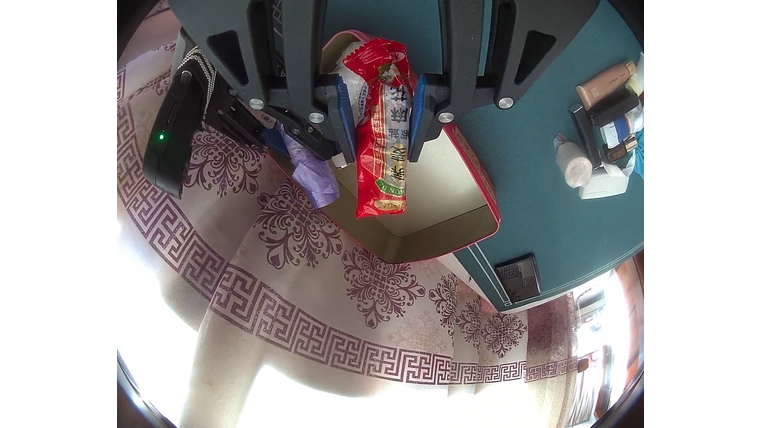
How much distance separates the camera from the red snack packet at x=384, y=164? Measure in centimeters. 10.6 centimeters.
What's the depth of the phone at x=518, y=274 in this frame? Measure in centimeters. 29.6 centimeters.
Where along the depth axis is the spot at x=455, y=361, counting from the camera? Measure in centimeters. 27.3 centimeters.
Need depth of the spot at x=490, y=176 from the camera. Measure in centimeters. 21.5 centimeters.
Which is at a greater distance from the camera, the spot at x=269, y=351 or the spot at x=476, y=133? The spot at x=476, y=133.
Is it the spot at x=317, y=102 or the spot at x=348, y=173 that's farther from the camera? The spot at x=348, y=173.
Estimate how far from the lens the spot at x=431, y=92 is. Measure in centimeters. 6.7 centimeters.
